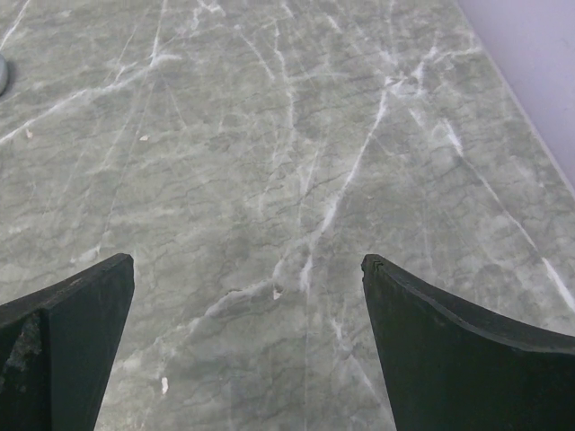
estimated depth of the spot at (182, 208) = 23.1 cm
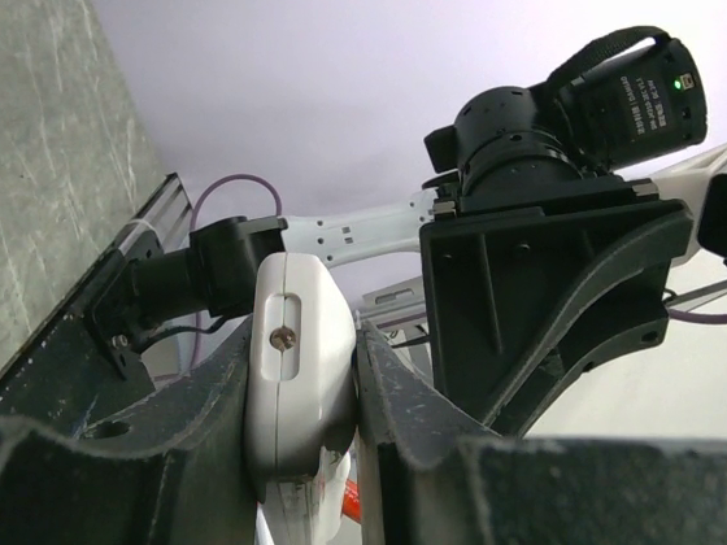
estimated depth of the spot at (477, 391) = 19.8 cm
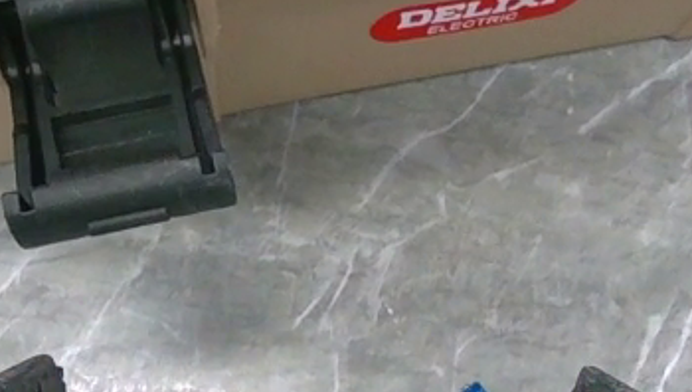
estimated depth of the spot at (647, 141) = 37.6 cm
